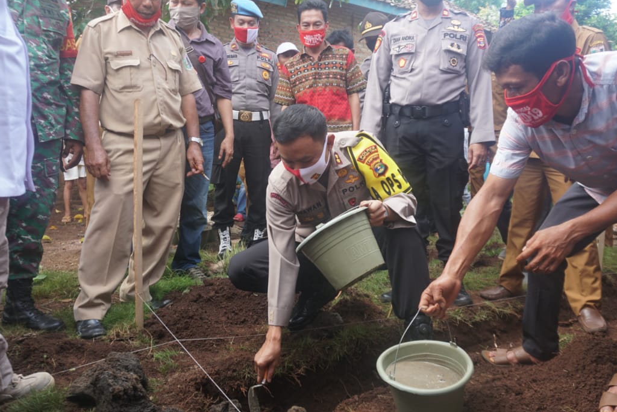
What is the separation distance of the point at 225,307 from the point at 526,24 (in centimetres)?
266

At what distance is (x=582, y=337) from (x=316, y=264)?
4.73 ft

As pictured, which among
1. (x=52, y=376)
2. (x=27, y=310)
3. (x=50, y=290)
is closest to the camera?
(x=52, y=376)

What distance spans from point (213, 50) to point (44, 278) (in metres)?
2.36

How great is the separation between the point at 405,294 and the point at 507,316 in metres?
1.26

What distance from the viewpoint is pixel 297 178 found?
2.82m

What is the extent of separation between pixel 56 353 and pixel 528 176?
3.25 m

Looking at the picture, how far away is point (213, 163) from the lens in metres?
5.08

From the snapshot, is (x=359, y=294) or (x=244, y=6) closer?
(x=359, y=294)

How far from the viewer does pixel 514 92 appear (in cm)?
226

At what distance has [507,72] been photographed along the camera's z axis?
222 cm

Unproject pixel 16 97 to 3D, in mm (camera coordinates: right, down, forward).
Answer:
(-1022, -381, 1898)

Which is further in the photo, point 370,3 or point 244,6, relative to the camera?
point 370,3

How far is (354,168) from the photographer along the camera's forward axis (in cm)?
295

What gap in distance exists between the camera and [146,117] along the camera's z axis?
3.52 metres

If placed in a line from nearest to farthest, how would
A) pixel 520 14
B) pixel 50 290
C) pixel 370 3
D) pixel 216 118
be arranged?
1. pixel 50 290
2. pixel 216 118
3. pixel 370 3
4. pixel 520 14

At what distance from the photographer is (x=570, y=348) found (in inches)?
106

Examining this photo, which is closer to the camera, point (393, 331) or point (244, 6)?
point (393, 331)

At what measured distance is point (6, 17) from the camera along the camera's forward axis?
190 cm

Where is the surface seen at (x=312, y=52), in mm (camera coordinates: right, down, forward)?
(35, -1382, 4863)

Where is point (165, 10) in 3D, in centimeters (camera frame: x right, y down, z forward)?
(-180, -246, 682)

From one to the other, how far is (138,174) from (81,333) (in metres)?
1.03

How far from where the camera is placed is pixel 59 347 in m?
3.09
